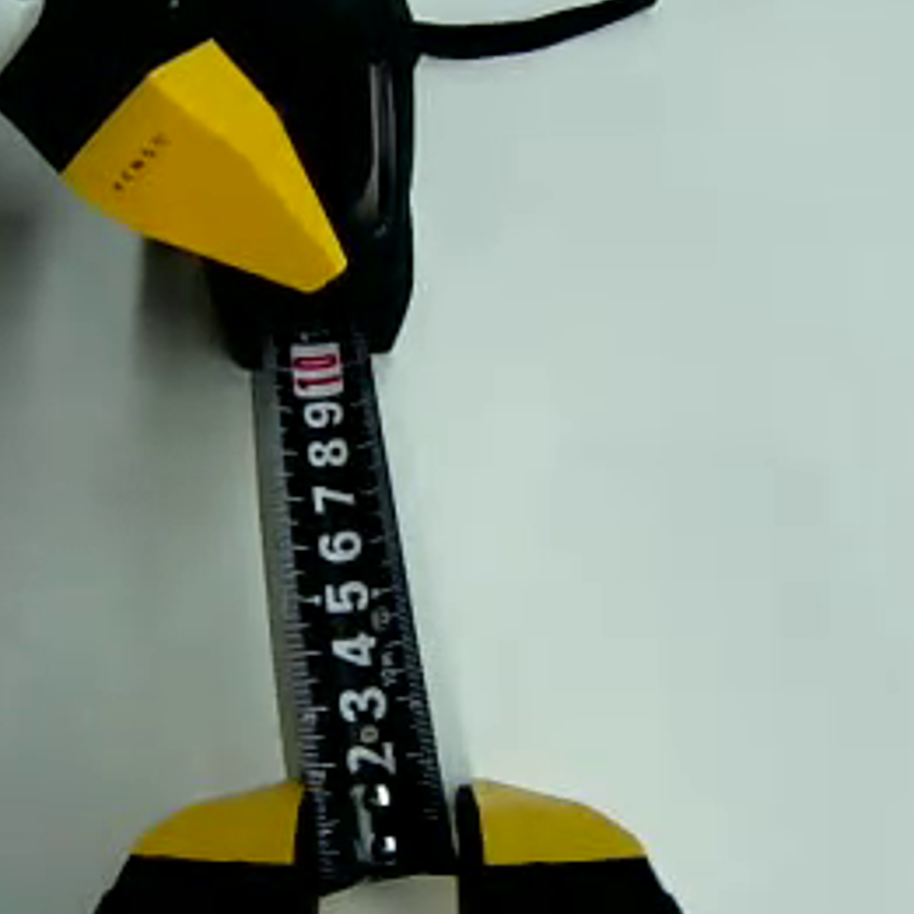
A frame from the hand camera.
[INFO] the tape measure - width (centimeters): 2.3
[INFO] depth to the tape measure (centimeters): 11.0
